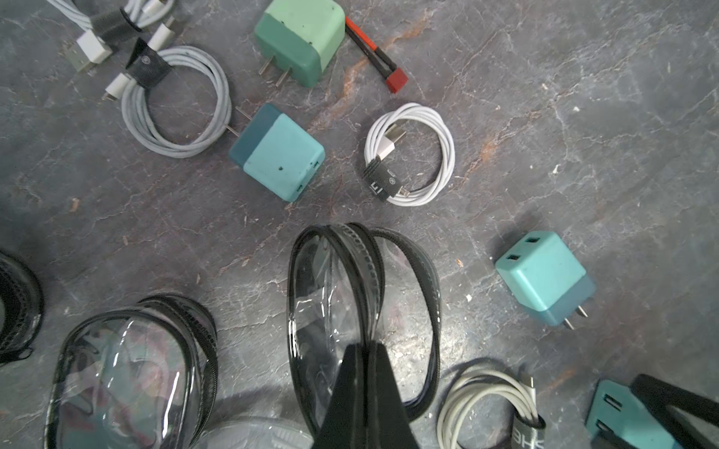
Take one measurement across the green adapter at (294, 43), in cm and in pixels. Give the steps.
Actual span ≈ 5.3 cm
Edges: (258, 43), (340, 43)
Span in the image = 340 - 258 = 82 px
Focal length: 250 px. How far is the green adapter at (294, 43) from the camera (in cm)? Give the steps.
Depth = focal length * actual span / span in the image = 250 * 5.3 / 82 = 16.2 cm
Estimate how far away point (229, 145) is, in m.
0.18
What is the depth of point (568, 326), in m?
0.19
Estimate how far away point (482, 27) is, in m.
0.19
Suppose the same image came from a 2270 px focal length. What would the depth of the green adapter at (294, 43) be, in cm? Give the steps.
Depth = focal length * actual span / span in the image = 2270 * 5.3 / 82 = 146.7 cm
